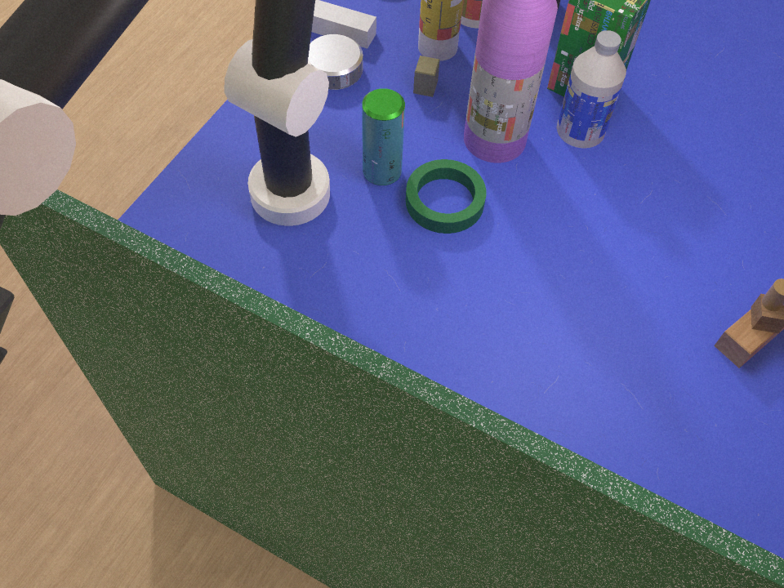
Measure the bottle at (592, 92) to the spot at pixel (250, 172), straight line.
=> 456mm.
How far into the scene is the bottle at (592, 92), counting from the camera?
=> 1102mm.
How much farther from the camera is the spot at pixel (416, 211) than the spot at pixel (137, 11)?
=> 482mm.
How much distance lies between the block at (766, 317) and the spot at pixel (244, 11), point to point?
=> 1766mm.
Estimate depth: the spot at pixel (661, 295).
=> 1068mm.
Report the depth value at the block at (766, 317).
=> 976mm.
